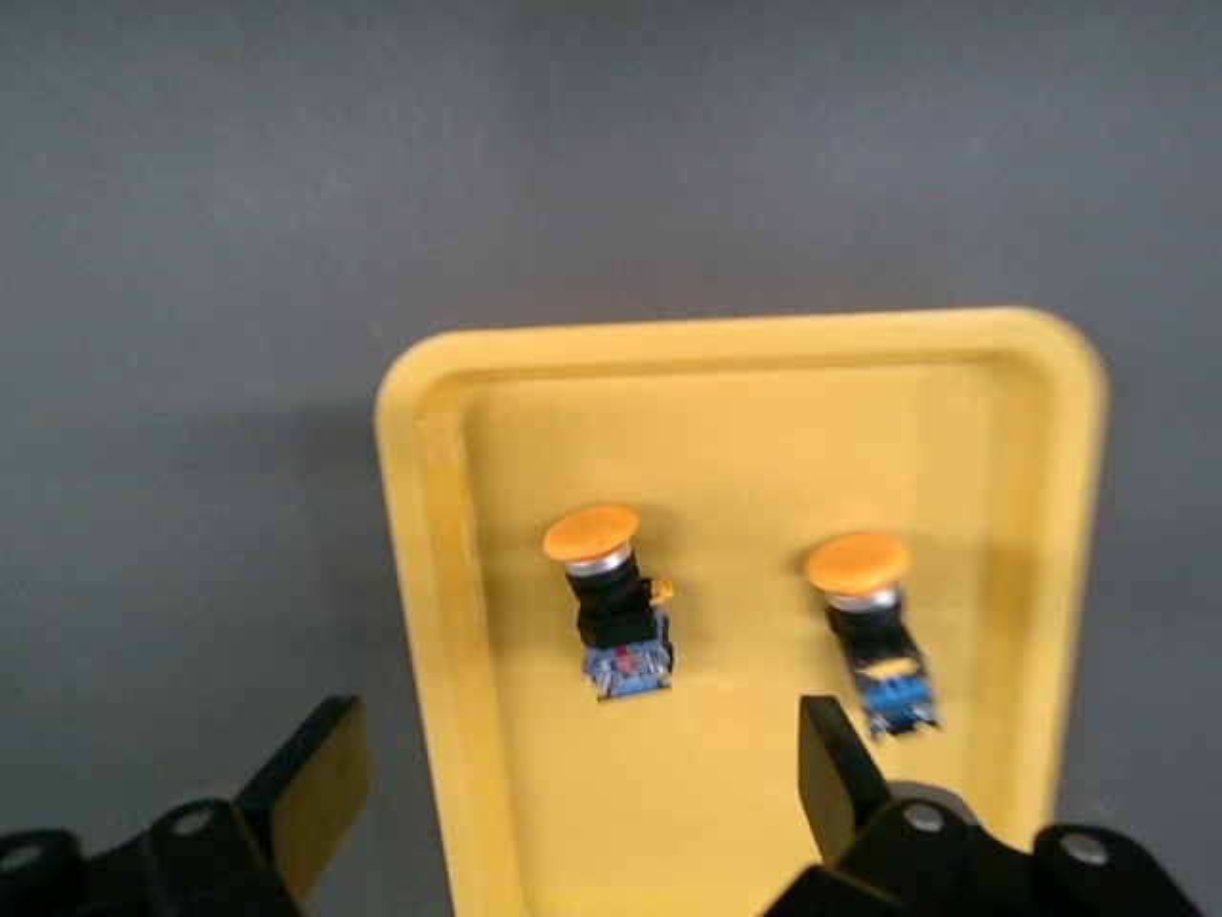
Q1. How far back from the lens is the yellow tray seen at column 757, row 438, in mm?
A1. 305 mm

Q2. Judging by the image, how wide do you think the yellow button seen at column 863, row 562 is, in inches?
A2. 1.5 in

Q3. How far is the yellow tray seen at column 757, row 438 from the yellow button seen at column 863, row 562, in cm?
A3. 6.5 cm

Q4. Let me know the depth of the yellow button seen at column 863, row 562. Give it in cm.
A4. 29.0 cm

